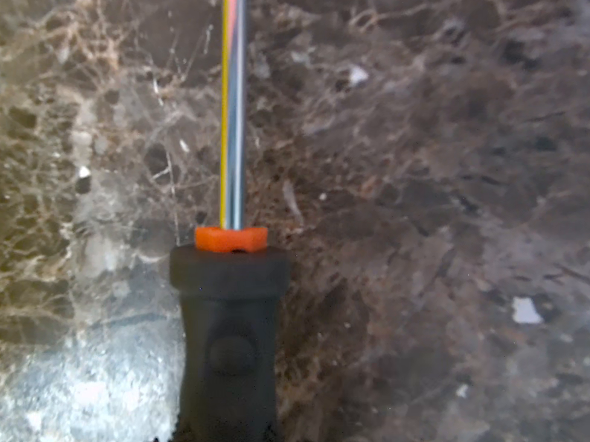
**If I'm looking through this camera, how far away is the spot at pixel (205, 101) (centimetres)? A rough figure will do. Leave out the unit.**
10

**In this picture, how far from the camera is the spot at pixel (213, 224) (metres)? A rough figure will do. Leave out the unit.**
0.10

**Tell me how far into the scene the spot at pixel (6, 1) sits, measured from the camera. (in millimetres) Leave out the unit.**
91

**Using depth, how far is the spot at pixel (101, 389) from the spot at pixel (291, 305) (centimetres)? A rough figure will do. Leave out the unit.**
6

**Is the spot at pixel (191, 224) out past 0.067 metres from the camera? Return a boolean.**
true

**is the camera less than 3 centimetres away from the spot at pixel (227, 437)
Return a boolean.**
false

